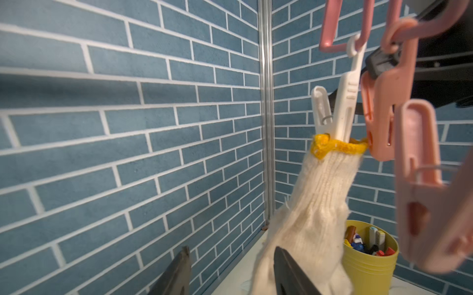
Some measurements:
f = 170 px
Prompt: Which way should the end effector shift to line up with the white clip @ x=335, y=125, left or right?
Response: Right

Prompt: Forward distance along the approach axis, fingertips to the white clip @ x=335, y=125, in centimeters?
Response: 7.8 cm

Prompt: Please tell me if, in the camera image, the end effector must shift up or down to be aimed at the white clip @ x=335, y=125.
Response: Up

